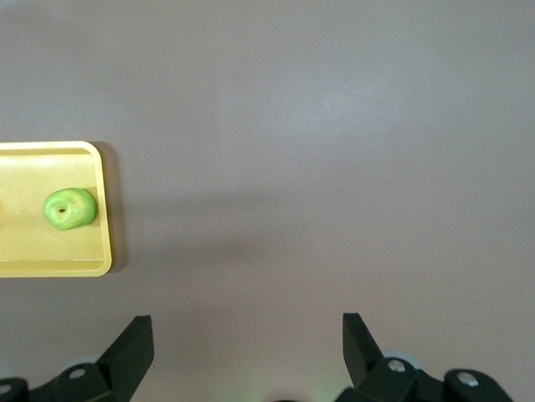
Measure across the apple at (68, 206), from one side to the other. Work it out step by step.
Physical span ≈ 7.1 cm
Opposite edges: (64, 190), (75, 227)
Apparent span = √((75 − 64)² + (227 − 190)²) = 39 px
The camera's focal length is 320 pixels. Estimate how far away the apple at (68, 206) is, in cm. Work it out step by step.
Depth = focal length × physical span / apparent span = 320 × 7.1 / 39 = 58.3 cm
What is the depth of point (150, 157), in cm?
62.0
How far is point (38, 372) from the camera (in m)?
0.711
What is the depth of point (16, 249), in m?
0.658
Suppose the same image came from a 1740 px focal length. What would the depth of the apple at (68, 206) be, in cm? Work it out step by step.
Depth = focal length × physical span / apparent span = 1740 × 7.1 / 39 = 316.8 cm
